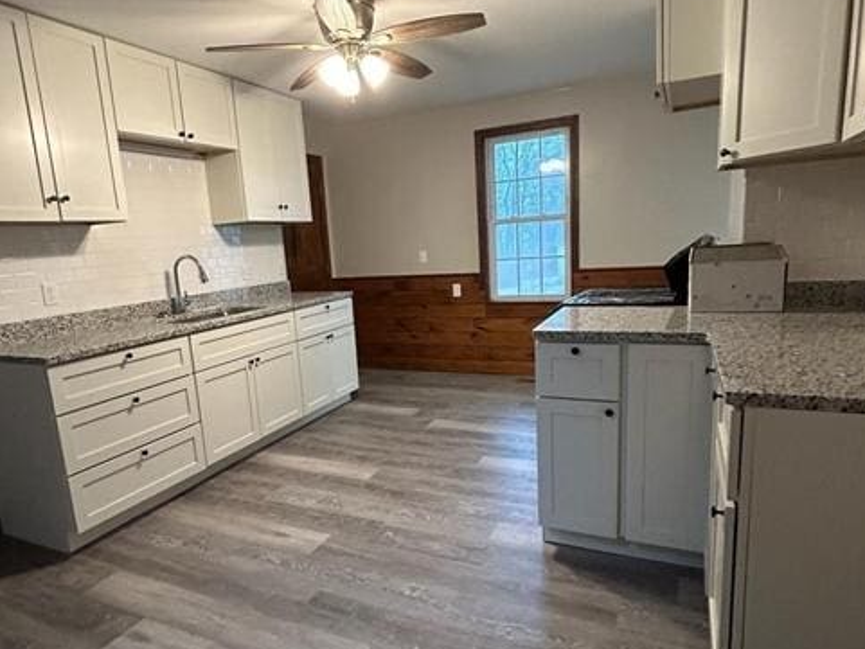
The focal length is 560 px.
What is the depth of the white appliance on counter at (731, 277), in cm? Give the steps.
Endpoints: (688, 277), (787, 277)
Actual size ≈ 37.7 cm
Size in pixels = 787 - 688 = 99 px
Depth = focal length · actual size / size in pixels = 560 · 37.7 / 99 = 213.3 cm
